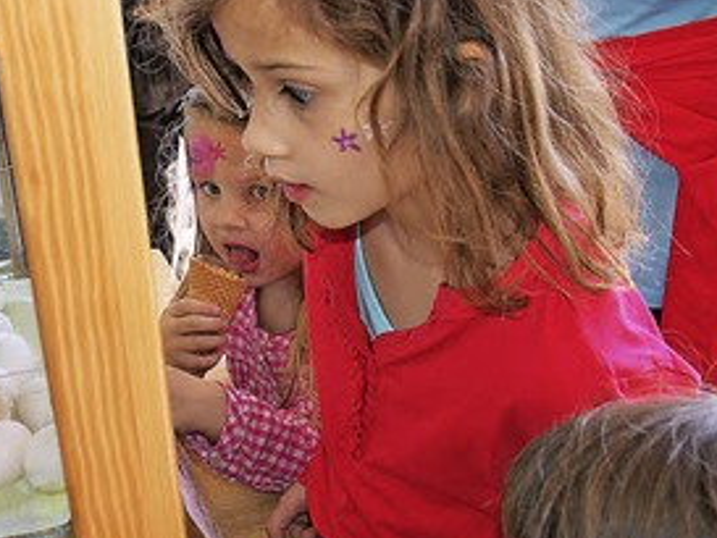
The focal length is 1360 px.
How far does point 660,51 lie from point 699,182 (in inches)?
5.4

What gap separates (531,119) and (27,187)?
0.53m

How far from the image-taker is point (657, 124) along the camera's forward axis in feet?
4.47

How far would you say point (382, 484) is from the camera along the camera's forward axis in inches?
46.9

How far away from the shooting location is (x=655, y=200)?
1.41 metres

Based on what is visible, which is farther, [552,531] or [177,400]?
[177,400]

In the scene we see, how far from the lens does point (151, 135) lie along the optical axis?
7.79 feet

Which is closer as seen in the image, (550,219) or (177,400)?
(550,219)

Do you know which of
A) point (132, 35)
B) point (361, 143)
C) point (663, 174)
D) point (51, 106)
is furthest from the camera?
point (132, 35)

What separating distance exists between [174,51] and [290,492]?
0.44 metres

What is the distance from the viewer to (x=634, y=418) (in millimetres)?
925

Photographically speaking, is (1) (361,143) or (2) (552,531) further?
(1) (361,143)

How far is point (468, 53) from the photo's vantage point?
1.07 meters

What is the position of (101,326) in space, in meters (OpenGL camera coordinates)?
(-0.13, -0.03, -0.70)

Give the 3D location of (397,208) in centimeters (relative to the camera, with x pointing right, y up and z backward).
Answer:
(3, 5, -119)

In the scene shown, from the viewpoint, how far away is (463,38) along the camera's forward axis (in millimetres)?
1069

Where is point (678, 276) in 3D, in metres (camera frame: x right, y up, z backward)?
(0.33, -0.01, -1.43)

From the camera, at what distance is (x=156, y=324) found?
715 mm

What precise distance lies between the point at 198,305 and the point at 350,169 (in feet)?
1.80

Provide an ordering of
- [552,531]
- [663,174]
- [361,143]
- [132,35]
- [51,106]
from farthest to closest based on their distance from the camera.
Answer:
[132,35]
[663,174]
[361,143]
[552,531]
[51,106]

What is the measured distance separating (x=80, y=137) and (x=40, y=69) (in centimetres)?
4

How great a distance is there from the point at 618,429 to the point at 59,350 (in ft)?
1.30

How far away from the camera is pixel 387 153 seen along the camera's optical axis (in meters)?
1.08
